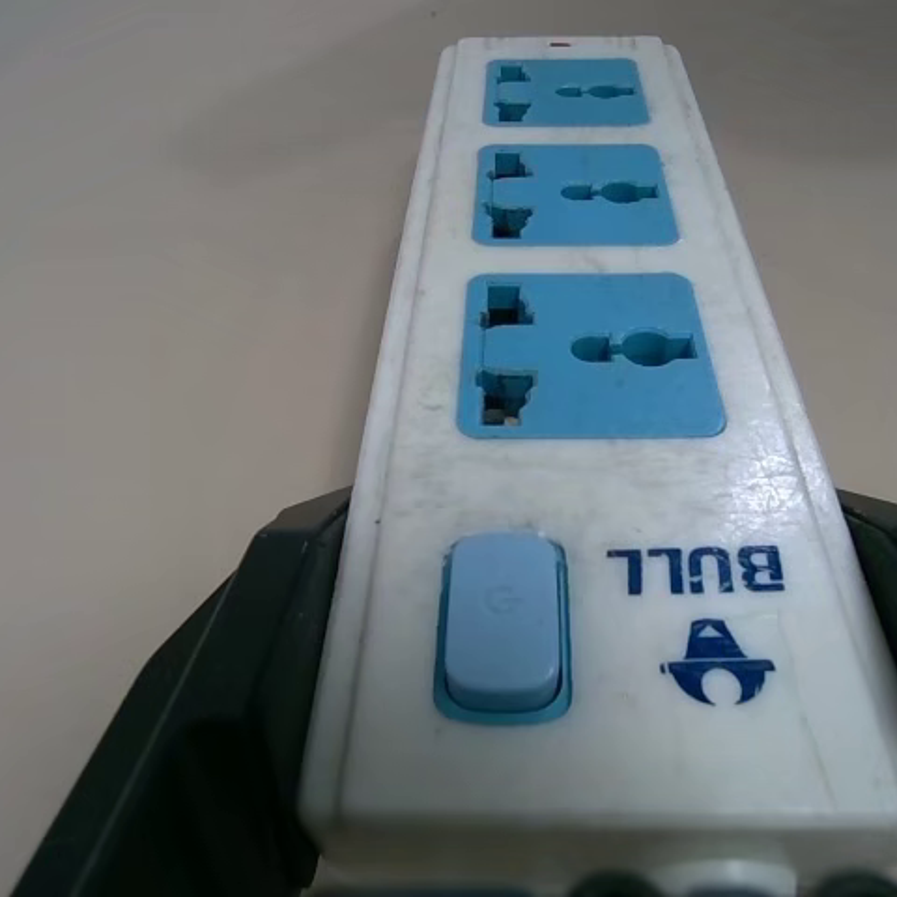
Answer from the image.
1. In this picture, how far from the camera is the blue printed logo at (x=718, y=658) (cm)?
7.0 cm.
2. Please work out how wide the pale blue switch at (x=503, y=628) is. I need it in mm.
13 mm.
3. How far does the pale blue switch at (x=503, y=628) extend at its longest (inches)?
0.7 in.
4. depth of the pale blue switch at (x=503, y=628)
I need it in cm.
6.9 cm.
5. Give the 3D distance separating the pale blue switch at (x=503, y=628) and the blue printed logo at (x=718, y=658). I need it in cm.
2.1 cm.
